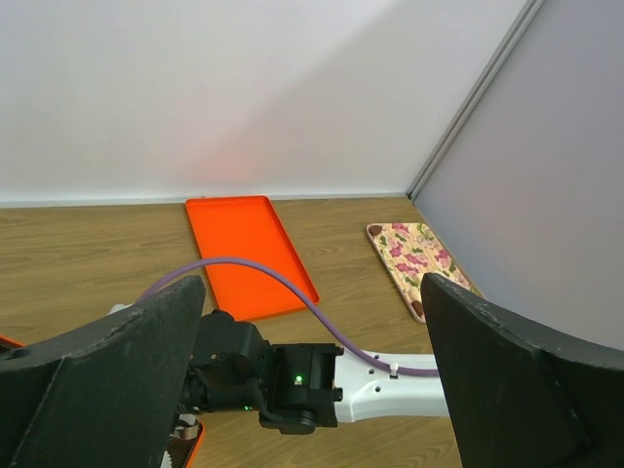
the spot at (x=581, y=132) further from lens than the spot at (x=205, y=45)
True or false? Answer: true
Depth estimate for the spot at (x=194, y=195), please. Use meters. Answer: 0.865 metres
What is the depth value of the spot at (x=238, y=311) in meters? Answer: 0.698 metres
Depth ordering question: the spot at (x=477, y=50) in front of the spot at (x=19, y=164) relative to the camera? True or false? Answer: false
